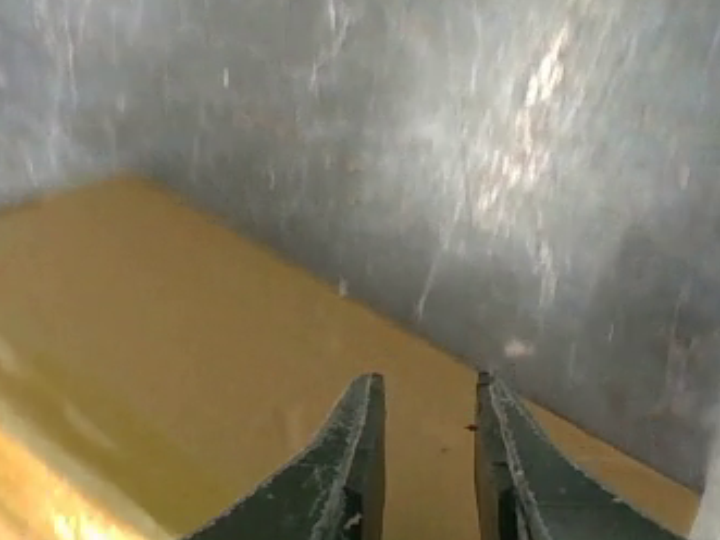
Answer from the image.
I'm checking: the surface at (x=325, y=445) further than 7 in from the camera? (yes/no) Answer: No
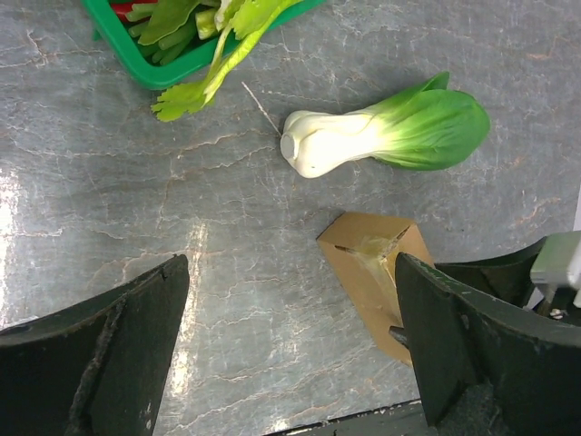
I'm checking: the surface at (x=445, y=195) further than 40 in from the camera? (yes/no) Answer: No
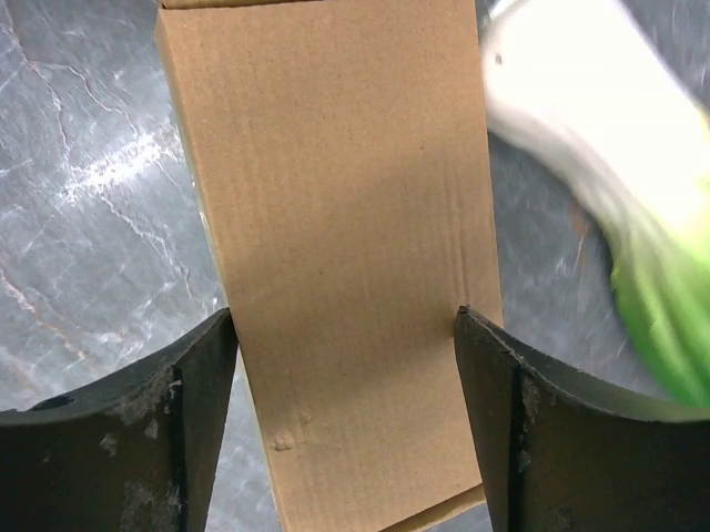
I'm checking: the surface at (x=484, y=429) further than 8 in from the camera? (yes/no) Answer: No
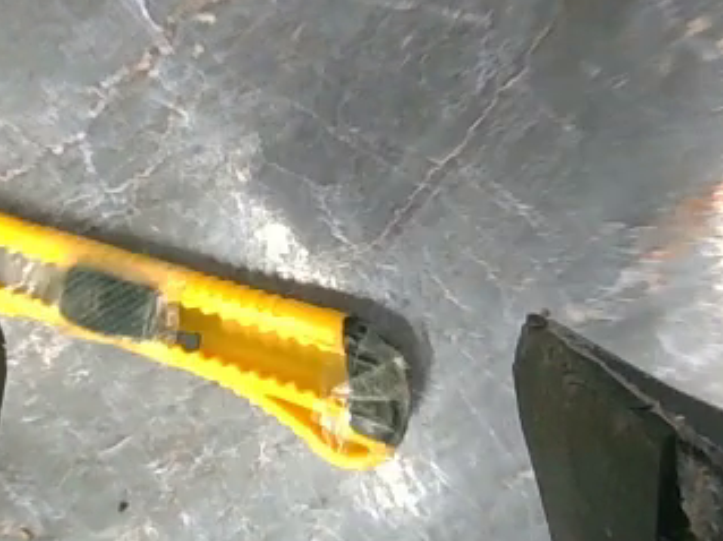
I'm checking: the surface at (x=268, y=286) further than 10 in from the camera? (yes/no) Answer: No
